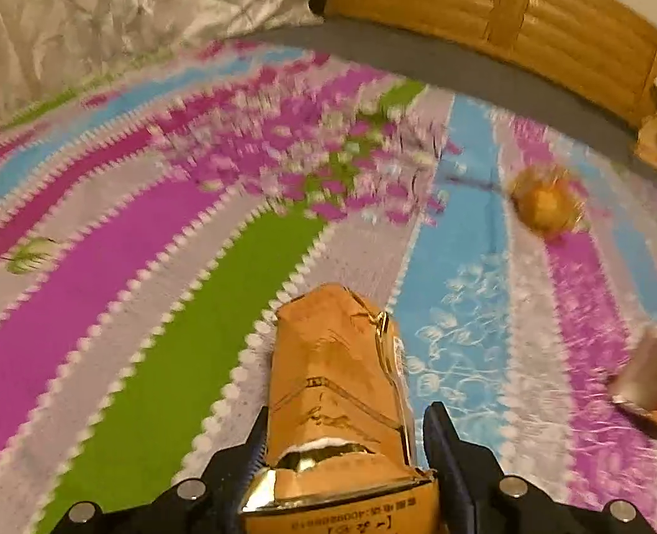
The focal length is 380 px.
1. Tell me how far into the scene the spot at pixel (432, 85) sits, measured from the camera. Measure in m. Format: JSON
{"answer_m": 0.686}
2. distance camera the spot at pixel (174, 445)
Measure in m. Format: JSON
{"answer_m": 0.138}
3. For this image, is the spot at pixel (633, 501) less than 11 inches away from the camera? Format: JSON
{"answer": true}
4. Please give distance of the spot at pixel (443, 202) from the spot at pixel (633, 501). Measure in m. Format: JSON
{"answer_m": 0.276}
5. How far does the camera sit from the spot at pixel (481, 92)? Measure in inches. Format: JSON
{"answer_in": 30.2}
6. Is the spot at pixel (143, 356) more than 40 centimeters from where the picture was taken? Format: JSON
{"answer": false}
